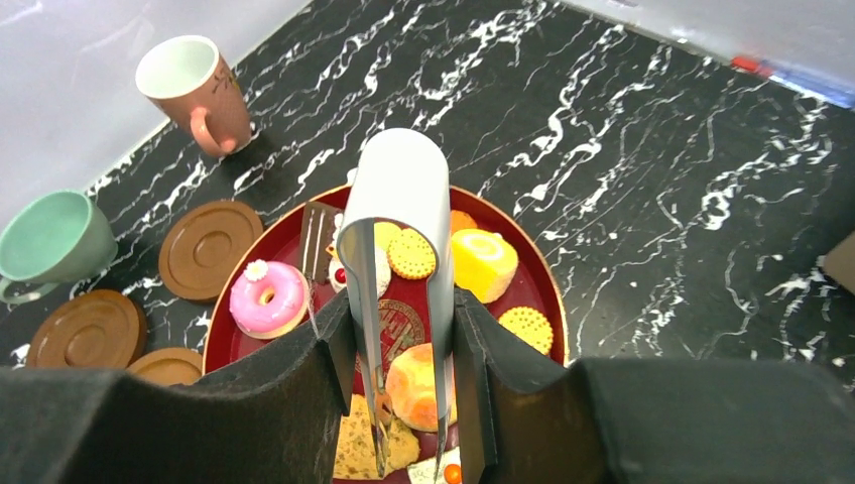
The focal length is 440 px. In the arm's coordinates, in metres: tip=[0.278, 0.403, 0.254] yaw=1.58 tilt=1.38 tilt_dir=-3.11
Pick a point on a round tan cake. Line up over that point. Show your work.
Round tan cake: at (410, 388)
Spot straight below the gripper: (405, 298)
Offset right in the picture ≈ -0.032 m
Offset up in the picture ≈ 0.007 m, ignoring height (the point only appears below the landing spot because of the viewpoint)
Picture right, in the arm's axes = (cos(yaw), sin(yaw)) = (cos(1.58), sin(1.58)) = (-0.009, 1.000)
Picture up, in the arm's axes = (-sin(yaw), cos(yaw)) = (-1.000, -0.009)
Move = offset right · picture right + offset up · picture up = -0.032 · (-0.009, 1.000) + 0.007 · (-1.000, -0.009) = (-0.007, -0.032) m
New position = tip + move = (0.278, 0.403) + (-0.007, -0.032) = (0.271, 0.371) m
Distance to move = √((-0.007)² + (-0.032)²) = 0.033 m
Lined up already (within 0.02 m)? 0.033 ≥ 0.02, so no
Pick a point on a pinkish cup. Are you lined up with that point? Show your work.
Pinkish cup: at (206, 111)
Spot straight below the gripper: (405, 298)
Offset right in the picture ≈ -0.225 m
Offset up in the picture ≈ 0.265 m
Picture right, in the arm's axes = (cos(yaw), sin(yaw)) = (cos(1.58), sin(1.58)) = (-0.009, 1.000)
Picture up, in the arm's axes = (-sin(yaw), cos(yaw)) = (-1.000, -0.009)
Move = offset right · picture right + offset up · picture up = -0.225 · (-0.009, 1.000) + 0.265 · (-1.000, -0.009) = (-0.263, -0.227) m
New position = tip + move = (0.278, 0.403) + (-0.263, -0.227) = (0.015, 0.176) m
Distance to move = √((-0.263)² + (-0.227)²) = 0.347 m
Lined up (within 0.02 m)? 0.347 ≥ 0.02, so no
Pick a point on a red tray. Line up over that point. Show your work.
Red tray: at (532, 291)
Spot straight below the gripper: (405, 298)
Offset right in the picture ≈ 0.070 m
Offset up in the picture ≈ 0.090 m
Picture right, in the arm's axes = (cos(yaw), sin(yaw)) = (cos(1.58), sin(1.58)) = (-0.009, 1.000)
Picture up, in the arm's axes = (-sin(yaw), cos(yaw)) = (-1.000, -0.009)
Move = offset right · picture right + offset up · picture up = 0.070 · (-0.009, 1.000) + 0.090 · (-1.000, -0.009) = (-0.091, 0.069) m
New position = tip + move = (0.278, 0.403) + (-0.091, 0.069) = (0.187, 0.472) m
Distance to move = √((-0.091)² + 0.069²) = 0.114 m
Lined up already (within 0.02 m)? 0.114 ≥ 0.02, so no
